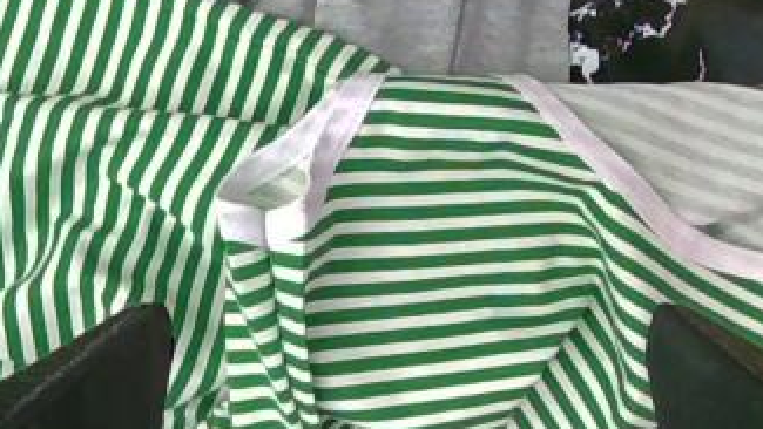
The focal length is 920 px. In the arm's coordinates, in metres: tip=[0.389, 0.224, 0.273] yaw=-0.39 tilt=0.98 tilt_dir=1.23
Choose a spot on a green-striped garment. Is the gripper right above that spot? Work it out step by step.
Green-striped garment: at (412, 270)
Spot straight below the gripper: (454, 314)
Error right in the image ≈ -0.015 m
Error up in the image ≈ 0.016 m
Image right, in the arm's axes = (cos(yaw), sin(yaw)) = (cos(-0.39), sin(-0.39)) = (0.925, -0.380)
Image up, in the arm's axes = (-sin(yaw), cos(yaw)) = (0.380, 0.925)
Move = error right · image right + error up · image up = -0.015 · (0.925, -0.380) + 0.016 · (0.380, 0.925) = (-0.008, 0.021) m
Target = tip + move = (0.389, 0.224) + (-0.008, 0.021) = (0.381, 0.245) m
Distance to move = √((-0.008)² + 0.021²) = 0.022 m
Lined up (within 0.02 m)? 0.022 ≥ 0.02, so no
